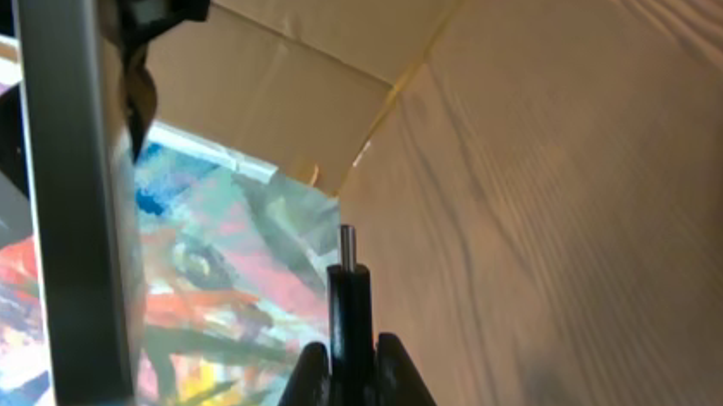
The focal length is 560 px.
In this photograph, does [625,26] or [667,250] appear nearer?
[667,250]

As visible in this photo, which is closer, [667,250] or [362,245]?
[667,250]

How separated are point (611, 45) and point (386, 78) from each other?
0.409m

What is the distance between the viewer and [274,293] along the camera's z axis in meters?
1.089

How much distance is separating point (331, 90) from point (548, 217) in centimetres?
45.9

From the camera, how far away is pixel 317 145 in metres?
0.871

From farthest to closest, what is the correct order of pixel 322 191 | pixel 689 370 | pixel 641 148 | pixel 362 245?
pixel 322 191 > pixel 362 245 > pixel 641 148 > pixel 689 370

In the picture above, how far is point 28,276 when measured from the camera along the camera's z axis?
3.333 feet

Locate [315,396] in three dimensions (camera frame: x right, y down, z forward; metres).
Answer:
(-0.006, 0.026, 0.075)

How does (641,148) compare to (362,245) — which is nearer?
(641,148)

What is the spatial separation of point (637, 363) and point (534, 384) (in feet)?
0.275

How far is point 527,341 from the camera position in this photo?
412mm

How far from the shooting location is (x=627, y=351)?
33.6 cm

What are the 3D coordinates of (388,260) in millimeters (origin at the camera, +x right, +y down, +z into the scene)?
(30, 67, 663)

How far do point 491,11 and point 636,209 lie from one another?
358 mm

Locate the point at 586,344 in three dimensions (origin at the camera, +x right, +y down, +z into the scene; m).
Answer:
(0.142, 0.090, 0.365)

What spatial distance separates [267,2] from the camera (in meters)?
0.734

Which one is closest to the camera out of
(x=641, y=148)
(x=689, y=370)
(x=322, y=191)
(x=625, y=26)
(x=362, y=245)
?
(x=689, y=370)

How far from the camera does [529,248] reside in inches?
17.57

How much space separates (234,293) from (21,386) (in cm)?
56.6

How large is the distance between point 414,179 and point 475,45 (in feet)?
0.565

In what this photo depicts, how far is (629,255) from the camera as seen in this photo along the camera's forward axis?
0.357m

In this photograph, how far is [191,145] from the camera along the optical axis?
0.860 metres
